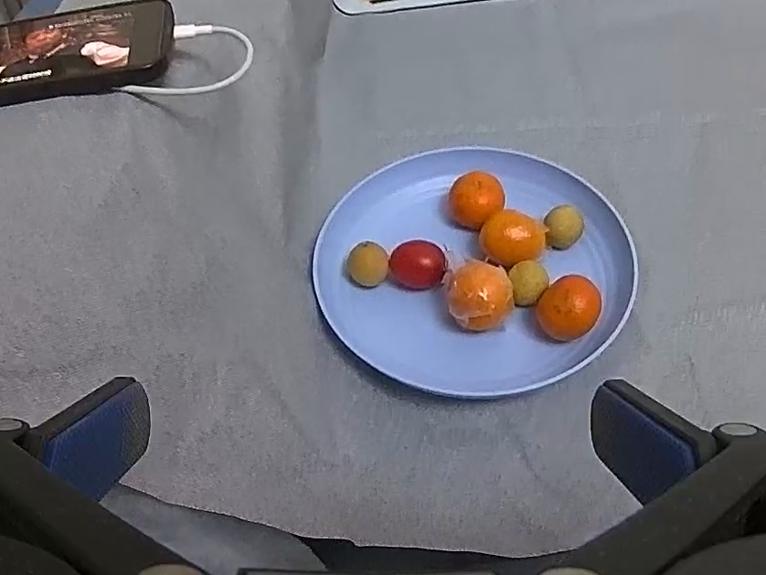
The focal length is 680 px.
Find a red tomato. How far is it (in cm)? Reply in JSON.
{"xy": [417, 263], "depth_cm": 41.1}
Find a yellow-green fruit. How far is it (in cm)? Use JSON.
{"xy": [564, 222], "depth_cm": 42.9}
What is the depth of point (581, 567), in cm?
6.2
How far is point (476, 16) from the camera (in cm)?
65.2
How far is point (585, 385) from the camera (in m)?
0.369
